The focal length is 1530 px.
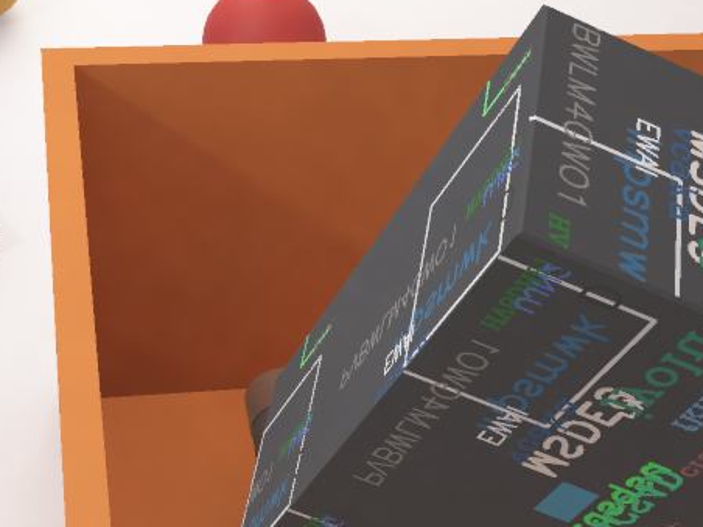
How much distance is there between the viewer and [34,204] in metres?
0.73

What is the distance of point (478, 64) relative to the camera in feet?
1.82

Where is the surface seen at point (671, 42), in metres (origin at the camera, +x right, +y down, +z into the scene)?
(0.119, -0.082, 0.571)

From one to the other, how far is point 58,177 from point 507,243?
247 millimetres

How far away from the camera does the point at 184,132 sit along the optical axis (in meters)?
0.55

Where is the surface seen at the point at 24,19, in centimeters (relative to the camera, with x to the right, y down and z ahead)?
(-18.1, -13.5, 84.7)

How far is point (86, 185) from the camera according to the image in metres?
0.56

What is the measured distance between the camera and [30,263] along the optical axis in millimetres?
699

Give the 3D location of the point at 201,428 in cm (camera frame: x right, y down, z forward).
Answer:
(-6.2, 6.8, 62.9)

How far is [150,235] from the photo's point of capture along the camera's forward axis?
0.58 meters

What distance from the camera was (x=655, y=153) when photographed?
288mm

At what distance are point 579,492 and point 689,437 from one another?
31mm

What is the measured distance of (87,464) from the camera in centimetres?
39.3

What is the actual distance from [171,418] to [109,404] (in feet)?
0.09

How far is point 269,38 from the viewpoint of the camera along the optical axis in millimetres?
766

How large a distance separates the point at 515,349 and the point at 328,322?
97 millimetres
